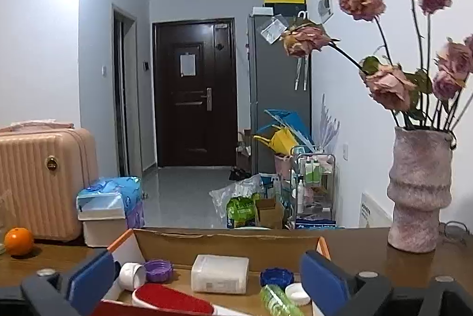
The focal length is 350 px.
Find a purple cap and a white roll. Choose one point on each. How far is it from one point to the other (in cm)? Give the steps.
Purple cap: pixel (158, 270), depth ≈ 55.0 cm
White roll: pixel (131, 276), depth ≈ 50.6 cm
Offset in the image plane ≈ 3.5 cm
Depth offset = 55.0 - 50.6 = 4.4 cm
Straight-line distance = sqrt(offset in the image plane^2 + depth offset^2) = sqrt(3.5^2 + 4.4^2) = 5.6 cm
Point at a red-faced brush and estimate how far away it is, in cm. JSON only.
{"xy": [171, 298], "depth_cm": 45.5}
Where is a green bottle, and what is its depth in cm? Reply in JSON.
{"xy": [280, 301], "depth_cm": 44.0}
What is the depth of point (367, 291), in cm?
8.1
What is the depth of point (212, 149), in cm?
506.4
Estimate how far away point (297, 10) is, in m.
2.95
